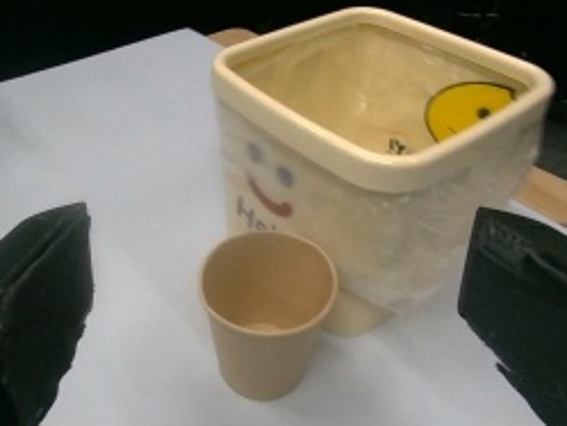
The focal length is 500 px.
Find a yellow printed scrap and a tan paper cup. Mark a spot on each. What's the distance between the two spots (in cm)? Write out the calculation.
Yellow printed scrap: pixel (463, 103), depth ≈ 33.6 cm
Tan paper cup: pixel (269, 279), depth ≈ 31.0 cm
Offset across the image ≈ 17.7 cm
Depth offset = 33.6 - 31.0 = 2.6 cm
Straight-line distance = √(offset across the image² + depth offset²) = √(17.7² + 2.6²) = 17.9 cm
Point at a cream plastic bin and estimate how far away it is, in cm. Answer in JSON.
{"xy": [379, 115], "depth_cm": 40.3}
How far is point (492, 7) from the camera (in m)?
1.753
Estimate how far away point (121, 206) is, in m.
0.428
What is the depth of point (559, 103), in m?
1.754
